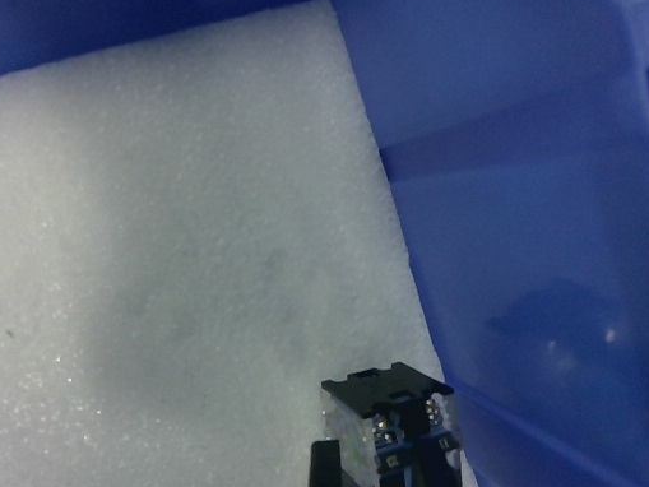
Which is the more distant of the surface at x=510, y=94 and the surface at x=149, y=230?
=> the surface at x=149, y=230
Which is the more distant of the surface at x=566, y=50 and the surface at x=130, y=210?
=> the surface at x=130, y=210
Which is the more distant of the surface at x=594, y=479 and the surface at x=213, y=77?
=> the surface at x=213, y=77
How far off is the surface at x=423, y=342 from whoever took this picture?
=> approximately 20.3 centimetres
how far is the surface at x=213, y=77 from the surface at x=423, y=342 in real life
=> approximately 11.1 centimetres
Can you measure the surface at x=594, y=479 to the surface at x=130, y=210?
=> approximately 14.4 centimetres
